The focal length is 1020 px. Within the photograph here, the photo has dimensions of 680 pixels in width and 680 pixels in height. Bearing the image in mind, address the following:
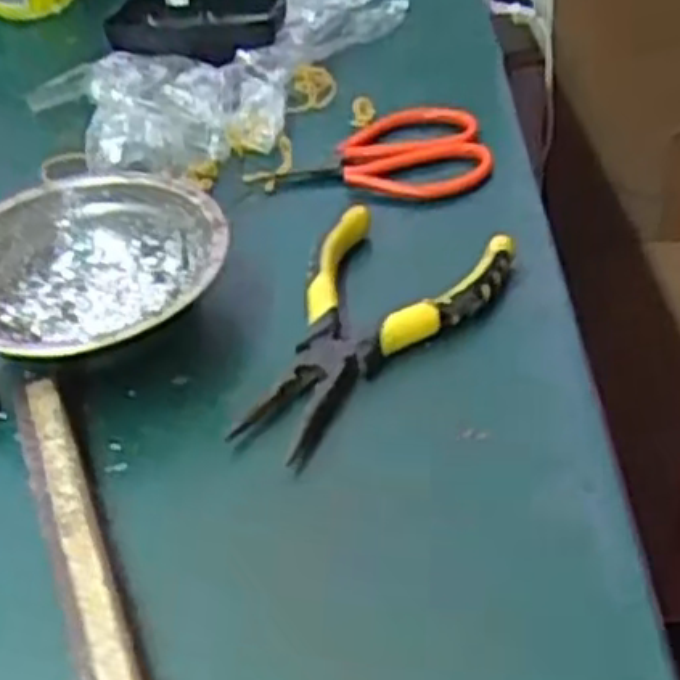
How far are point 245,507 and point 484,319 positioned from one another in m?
0.133

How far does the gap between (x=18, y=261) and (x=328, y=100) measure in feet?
0.631

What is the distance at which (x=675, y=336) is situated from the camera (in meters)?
0.941

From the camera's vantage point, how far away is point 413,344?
0.430 m

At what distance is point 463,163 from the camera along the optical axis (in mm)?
510

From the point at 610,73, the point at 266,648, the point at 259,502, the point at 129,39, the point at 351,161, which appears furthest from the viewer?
the point at 610,73

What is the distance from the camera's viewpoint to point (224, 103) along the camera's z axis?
54.7 cm

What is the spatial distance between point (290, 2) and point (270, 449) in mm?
306

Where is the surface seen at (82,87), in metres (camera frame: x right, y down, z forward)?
(-0.145, -0.142, 0.582)

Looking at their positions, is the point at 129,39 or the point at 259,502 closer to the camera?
the point at 259,502

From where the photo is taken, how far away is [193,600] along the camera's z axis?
351 millimetres

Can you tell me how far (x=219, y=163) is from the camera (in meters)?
0.526

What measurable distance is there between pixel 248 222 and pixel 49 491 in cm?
18.6

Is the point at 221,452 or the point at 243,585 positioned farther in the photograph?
the point at 221,452

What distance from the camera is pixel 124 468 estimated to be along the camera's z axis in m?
0.399

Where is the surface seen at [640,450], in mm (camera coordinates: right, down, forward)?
(259, 97, 899)

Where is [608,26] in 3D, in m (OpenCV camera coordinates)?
(0.210, -0.245, 0.842)

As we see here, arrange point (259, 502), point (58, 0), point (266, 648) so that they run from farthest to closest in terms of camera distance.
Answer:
1. point (58, 0)
2. point (259, 502)
3. point (266, 648)

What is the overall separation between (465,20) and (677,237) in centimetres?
39.6

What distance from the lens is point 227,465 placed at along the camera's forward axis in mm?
394

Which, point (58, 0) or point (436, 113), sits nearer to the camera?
point (436, 113)

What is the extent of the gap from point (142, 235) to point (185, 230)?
1.08 inches

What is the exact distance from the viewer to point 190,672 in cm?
32.9
